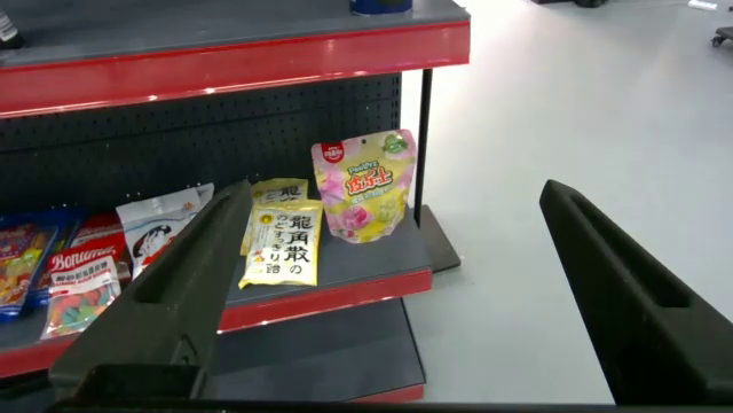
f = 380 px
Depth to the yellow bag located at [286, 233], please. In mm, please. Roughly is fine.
About 695 mm.
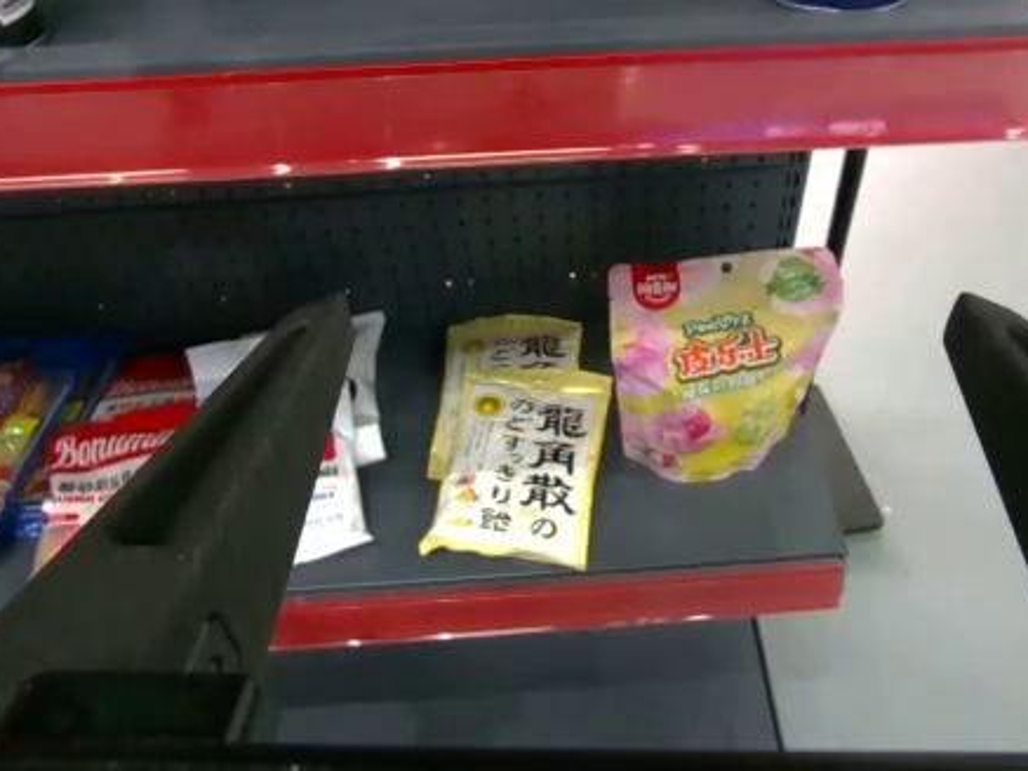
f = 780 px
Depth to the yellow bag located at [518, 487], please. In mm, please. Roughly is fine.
About 627 mm.
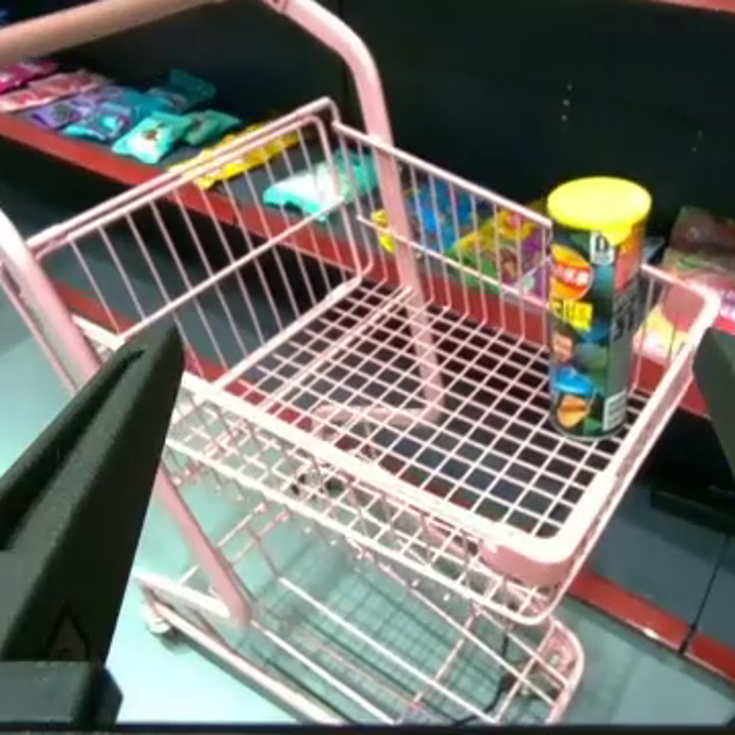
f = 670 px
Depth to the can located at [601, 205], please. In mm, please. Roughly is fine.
About 469 mm.
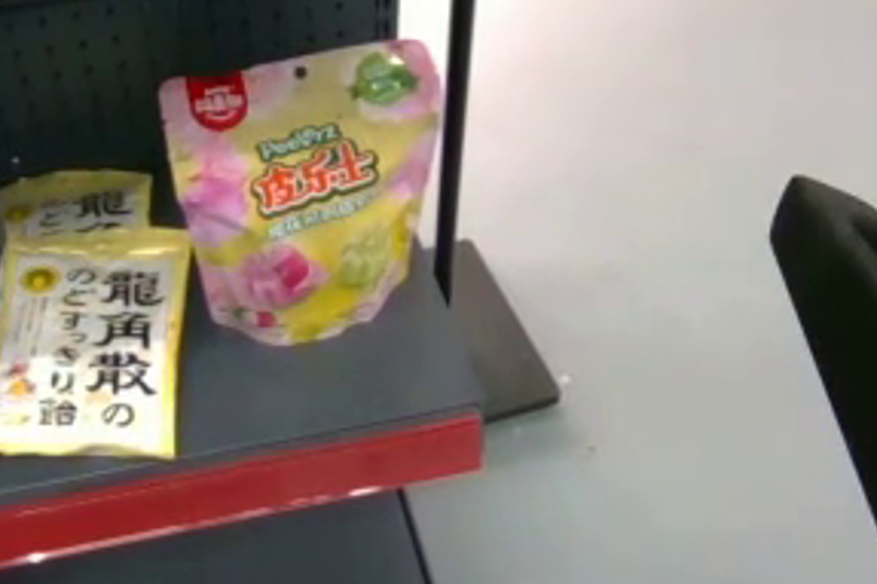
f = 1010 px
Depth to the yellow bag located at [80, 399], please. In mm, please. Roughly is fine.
About 647 mm.
